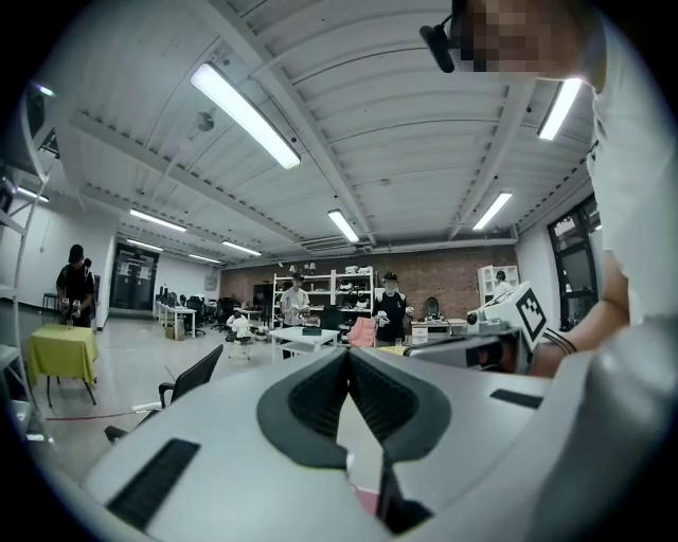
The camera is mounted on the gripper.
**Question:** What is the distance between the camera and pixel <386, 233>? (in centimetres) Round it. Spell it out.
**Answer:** Three hundred ninety-one centimetres.

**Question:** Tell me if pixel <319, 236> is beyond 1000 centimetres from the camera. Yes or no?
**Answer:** No.

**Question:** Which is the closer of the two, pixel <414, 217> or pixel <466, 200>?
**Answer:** Pixel <466, 200>.

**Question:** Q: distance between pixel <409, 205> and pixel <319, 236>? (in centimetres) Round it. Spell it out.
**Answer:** Two hundred forty-four centimetres.

